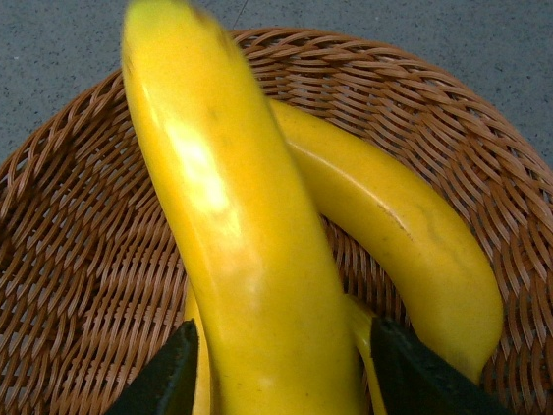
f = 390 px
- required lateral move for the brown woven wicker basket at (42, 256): left
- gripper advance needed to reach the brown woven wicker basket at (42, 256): 8.6 centimetres
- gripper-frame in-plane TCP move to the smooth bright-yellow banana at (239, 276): left 0.8 centimetres, up 1.8 centimetres
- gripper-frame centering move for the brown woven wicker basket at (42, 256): left 10.5 centimetres, down 3.3 centimetres
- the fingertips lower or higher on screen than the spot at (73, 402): higher
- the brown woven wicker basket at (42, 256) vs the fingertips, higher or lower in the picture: higher
